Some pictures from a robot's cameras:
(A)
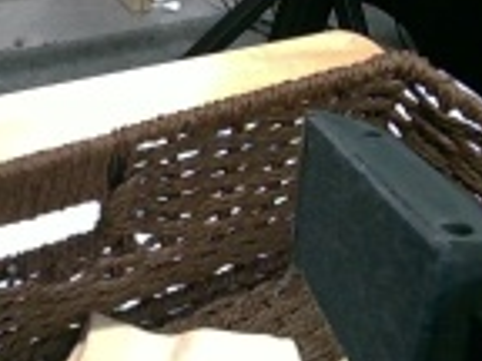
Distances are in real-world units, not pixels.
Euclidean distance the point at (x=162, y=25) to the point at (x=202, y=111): 1513 mm
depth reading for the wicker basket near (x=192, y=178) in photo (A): 306 mm
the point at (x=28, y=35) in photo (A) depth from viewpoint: 1602 mm
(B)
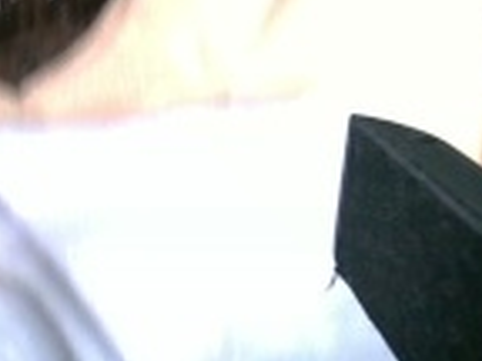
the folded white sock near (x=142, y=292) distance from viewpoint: 123 mm
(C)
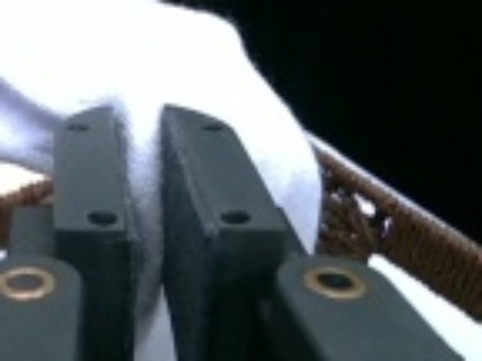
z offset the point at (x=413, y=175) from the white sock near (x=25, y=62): 1458 mm
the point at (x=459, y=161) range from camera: 1476 mm
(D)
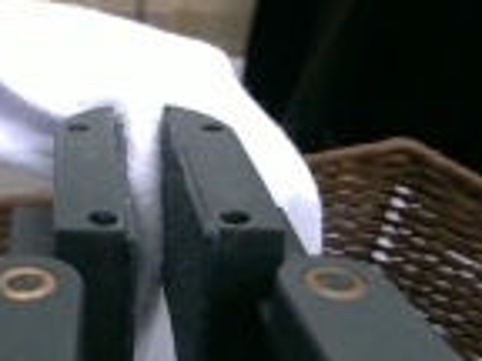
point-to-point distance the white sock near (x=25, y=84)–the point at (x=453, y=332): 485 mm
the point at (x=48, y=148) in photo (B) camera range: 141 mm
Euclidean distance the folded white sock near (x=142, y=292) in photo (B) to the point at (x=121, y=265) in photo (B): 6 mm
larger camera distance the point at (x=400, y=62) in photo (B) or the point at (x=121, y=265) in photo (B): The point at (x=400, y=62) in photo (B)
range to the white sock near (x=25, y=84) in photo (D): 98 mm
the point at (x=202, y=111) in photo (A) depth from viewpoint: 290 mm
